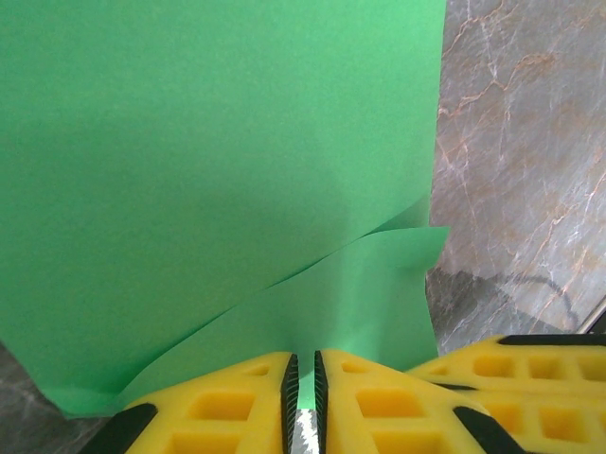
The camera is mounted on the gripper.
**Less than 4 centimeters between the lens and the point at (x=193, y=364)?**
no

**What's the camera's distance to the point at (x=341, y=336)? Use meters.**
0.098 meters

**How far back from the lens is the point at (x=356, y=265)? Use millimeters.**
93 millimeters

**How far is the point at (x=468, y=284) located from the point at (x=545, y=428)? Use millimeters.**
64 millimeters

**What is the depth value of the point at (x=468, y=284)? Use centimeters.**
14.3 centimeters

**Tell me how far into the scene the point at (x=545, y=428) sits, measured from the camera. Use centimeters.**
8.5 centimeters

